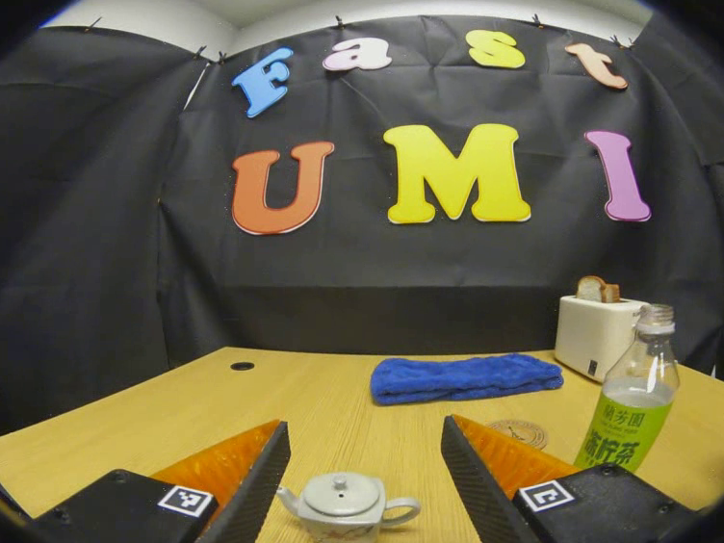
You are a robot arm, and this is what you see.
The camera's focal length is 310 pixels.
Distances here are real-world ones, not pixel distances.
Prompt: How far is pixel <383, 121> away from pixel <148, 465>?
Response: Straight line: 87.5 centimeters.

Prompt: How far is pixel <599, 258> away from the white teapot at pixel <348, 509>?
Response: Straight line: 73.7 centimeters.

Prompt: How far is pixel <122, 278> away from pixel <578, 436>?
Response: Straight line: 104.8 centimeters.

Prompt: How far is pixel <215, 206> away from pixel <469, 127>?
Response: Straight line: 71.0 centimeters.

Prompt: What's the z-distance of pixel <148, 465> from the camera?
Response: About 20.2 centimeters.

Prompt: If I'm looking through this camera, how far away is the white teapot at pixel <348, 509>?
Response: Maybe 12.5 centimeters.

